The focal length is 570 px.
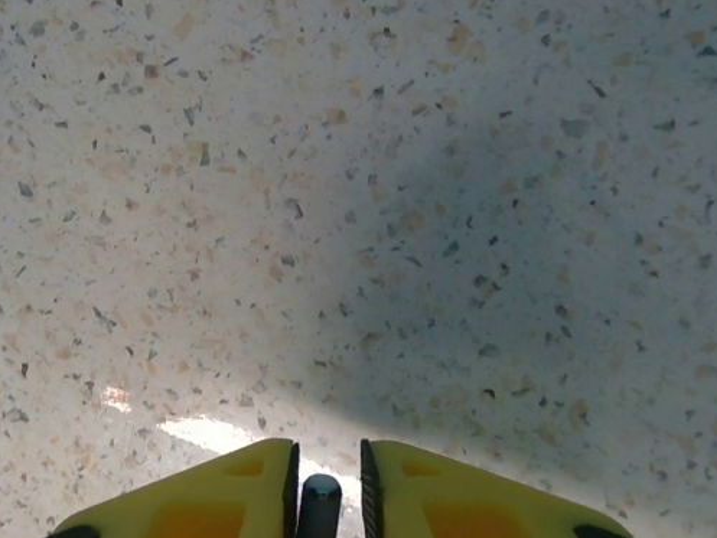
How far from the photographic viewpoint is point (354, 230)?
4.34 inches

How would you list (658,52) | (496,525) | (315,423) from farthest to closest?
(315,423) > (658,52) > (496,525)

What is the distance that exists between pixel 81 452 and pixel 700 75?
0.147m

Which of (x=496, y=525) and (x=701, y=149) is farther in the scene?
(x=701, y=149)

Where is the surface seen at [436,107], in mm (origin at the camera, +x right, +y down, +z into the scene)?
(14, -30, 104)

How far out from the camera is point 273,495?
2.73 inches

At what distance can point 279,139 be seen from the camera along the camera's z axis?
11.0 cm

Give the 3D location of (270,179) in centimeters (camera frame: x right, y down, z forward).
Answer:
(-1.8, -1.8, 11.2)

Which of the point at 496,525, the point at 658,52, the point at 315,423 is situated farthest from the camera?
the point at 315,423

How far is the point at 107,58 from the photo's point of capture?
115mm

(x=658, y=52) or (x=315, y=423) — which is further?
(x=315, y=423)

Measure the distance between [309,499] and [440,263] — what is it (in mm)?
48

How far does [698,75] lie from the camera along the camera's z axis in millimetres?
96

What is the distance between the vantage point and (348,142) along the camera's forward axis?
0.355 ft

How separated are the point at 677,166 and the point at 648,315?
0.026 metres

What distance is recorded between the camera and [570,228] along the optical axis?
0.103 metres

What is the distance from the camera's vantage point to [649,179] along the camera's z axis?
10.0cm

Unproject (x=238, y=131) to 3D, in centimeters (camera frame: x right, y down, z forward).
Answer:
(-2.4, -2.8, 11.2)

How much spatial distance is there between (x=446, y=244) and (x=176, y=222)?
0.056 metres

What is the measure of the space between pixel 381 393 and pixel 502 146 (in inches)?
2.07

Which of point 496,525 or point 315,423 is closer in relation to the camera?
point 496,525

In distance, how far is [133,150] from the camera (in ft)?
0.381

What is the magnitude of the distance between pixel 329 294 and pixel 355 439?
3.0cm
